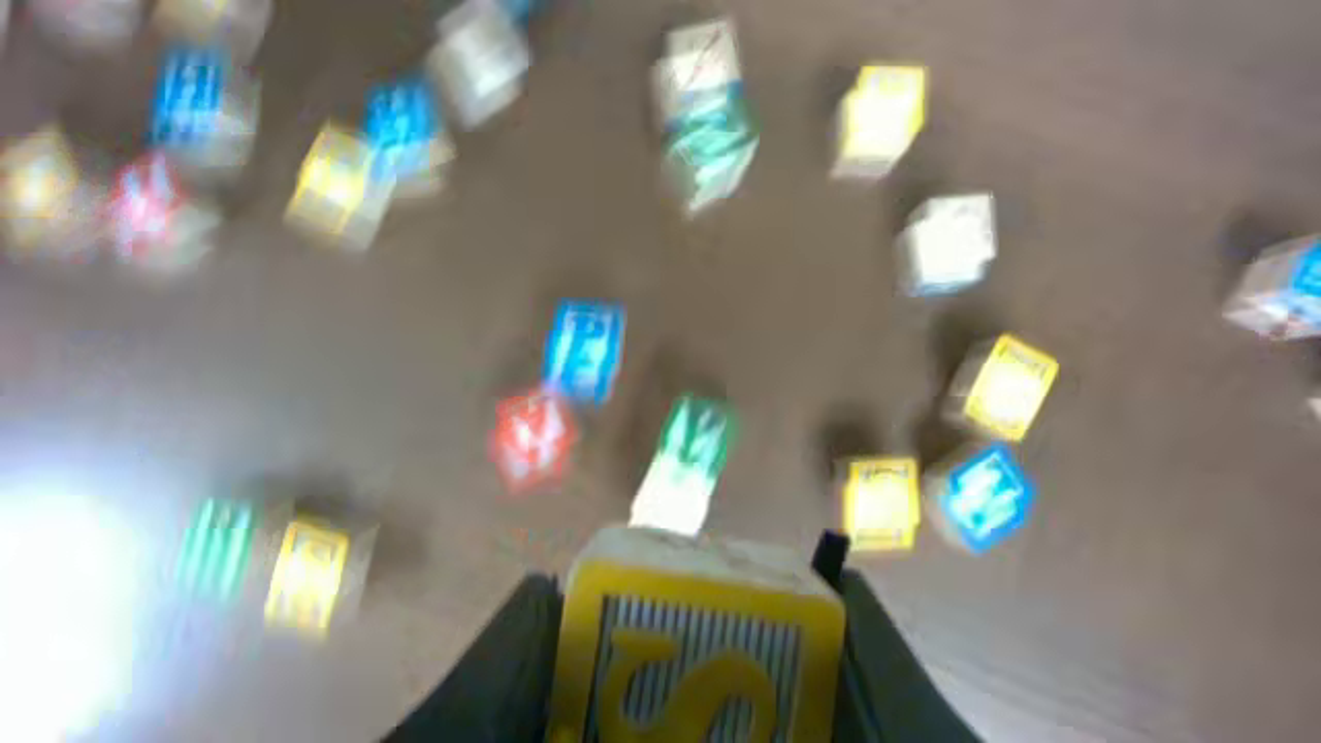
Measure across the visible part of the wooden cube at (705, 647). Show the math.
Actual span ≈ 2.9 cm
Edges: (560, 631), (839, 662)
Span in pixels = sqrt((839 - 560)^2 + (662 - 631)^2) = 281 px
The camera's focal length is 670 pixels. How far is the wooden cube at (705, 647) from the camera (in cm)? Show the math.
Depth = focal length * actual span / span in pixels = 670 * 2.9 / 281 = 6.9 cm
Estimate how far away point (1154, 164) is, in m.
0.342
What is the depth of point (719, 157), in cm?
31.4
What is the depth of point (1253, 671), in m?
0.324
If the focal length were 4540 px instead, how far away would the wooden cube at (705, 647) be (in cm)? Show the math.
Depth = focal length * actual span / span in pixels = 4540 * 2.9 / 281 = 46.9 cm
